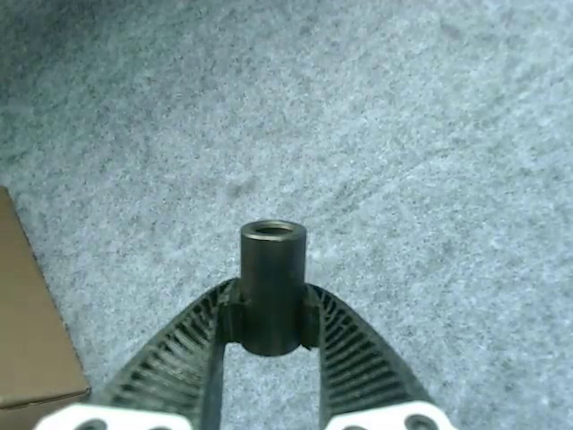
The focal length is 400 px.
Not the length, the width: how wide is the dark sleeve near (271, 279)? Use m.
0.019 meters.
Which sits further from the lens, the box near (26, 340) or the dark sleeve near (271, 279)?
The box.
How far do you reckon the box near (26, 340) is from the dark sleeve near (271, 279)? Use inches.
5.9 inches.
